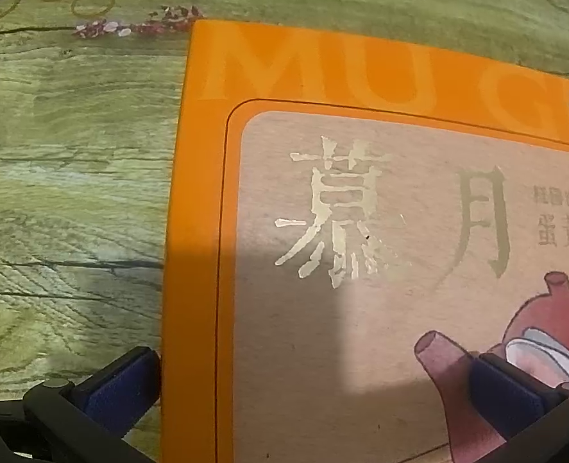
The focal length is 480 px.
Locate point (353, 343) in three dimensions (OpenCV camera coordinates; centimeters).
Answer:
(2.1, 3.4, 14.4)

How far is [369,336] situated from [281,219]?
46mm

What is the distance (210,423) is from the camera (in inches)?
5.16

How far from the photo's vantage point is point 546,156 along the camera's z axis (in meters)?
0.17

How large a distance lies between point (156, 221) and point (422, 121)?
136 millimetres

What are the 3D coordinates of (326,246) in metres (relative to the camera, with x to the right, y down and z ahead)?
(0.013, 0.005, 0.150)

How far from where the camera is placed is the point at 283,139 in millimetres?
158

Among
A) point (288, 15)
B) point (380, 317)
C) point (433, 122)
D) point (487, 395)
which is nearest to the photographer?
point (487, 395)

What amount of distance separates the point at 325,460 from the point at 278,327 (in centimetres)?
4.3

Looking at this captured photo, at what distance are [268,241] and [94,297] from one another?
0.11 m

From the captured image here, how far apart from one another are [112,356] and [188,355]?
88mm

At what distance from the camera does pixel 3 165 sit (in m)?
0.23

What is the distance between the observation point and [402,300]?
0.494 ft

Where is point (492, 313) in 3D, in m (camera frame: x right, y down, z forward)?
(0.072, 0.028, 0.155)

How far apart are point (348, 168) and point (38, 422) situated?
12.0 centimetres

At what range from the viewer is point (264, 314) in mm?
142

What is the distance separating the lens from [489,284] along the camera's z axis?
15.7 cm

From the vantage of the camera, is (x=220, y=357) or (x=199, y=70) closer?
(x=220, y=357)

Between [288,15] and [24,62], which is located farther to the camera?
[288,15]

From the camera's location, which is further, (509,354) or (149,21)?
(149,21)

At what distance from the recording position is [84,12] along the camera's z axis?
284mm

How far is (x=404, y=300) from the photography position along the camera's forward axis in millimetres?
150

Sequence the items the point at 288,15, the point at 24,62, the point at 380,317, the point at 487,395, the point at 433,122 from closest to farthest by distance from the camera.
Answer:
the point at 487,395 → the point at 380,317 → the point at 433,122 → the point at 24,62 → the point at 288,15
